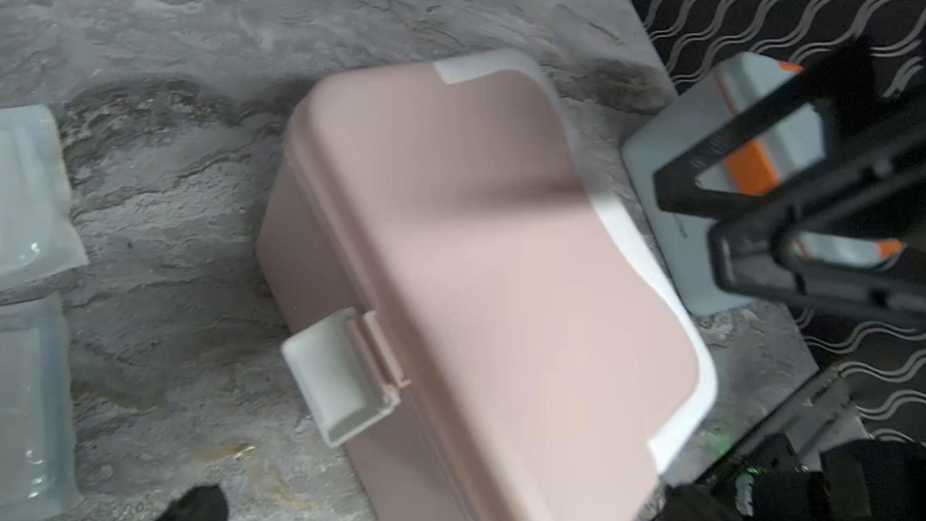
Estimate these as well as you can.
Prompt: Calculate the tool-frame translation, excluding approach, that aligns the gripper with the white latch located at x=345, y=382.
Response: left: 4.1 cm; down: 4.0 cm

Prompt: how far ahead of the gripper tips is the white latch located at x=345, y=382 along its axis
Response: about 8.4 cm

